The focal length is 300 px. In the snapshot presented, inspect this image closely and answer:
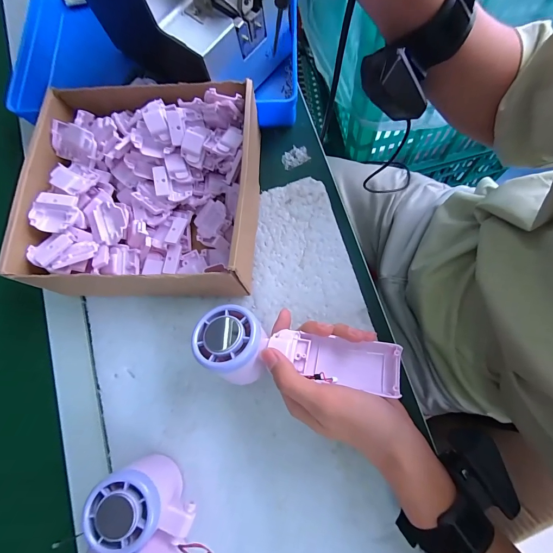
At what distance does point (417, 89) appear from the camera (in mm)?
250

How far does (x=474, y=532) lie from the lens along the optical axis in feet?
0.627

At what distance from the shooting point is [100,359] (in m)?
0.310

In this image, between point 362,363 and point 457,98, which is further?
point 457,98

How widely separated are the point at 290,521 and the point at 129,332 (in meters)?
0.234

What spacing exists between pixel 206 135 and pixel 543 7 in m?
0.453

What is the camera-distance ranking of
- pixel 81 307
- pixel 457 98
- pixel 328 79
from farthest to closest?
pixel 328 79, pixel 81 307, pixel 457 98

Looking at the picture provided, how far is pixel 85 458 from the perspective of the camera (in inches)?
11.64

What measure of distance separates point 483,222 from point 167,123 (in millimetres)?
368

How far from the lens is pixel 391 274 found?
446 millimetres

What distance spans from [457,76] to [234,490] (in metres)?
0.411

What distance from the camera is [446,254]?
38.4 centimetres

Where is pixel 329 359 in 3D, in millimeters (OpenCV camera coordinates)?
(45, 69, 244)

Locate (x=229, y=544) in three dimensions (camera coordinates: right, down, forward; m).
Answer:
(-0.039, 0.226, 0.244)

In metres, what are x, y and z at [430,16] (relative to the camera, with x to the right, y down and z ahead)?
(0.108, -0.179, 0.214)

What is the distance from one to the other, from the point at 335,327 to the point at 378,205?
0.299m

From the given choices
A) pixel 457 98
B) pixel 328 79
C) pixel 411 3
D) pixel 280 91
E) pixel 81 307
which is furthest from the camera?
pixel 328 79

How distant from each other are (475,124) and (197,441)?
1.335 feet

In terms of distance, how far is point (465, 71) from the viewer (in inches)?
10.22

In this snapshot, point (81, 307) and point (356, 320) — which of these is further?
point (81, 307)

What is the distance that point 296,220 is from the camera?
0.326m

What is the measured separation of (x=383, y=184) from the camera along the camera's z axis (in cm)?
47.4

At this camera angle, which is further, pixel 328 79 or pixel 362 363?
pixel 328 79
